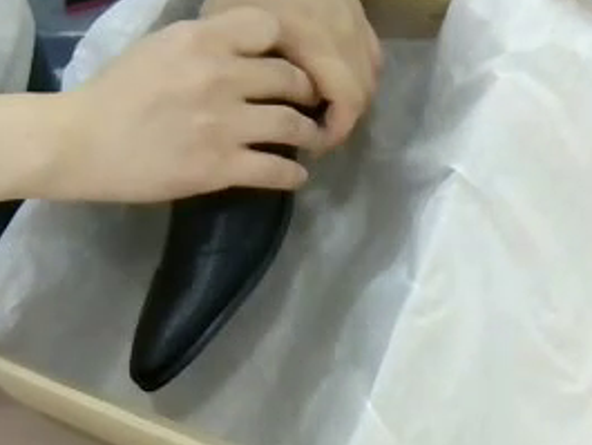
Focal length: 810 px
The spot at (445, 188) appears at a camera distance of 0.414 meters.
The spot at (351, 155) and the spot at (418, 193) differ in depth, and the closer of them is the spot at (418, 193).
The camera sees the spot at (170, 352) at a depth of 0.429 meters.
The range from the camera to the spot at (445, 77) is 0.482 meters.
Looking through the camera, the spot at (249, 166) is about 0.413 meters away.
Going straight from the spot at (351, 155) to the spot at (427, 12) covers 0.111 meters.
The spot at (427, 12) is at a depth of 0.532 meters.
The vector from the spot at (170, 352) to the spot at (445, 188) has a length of 0.169 meters.
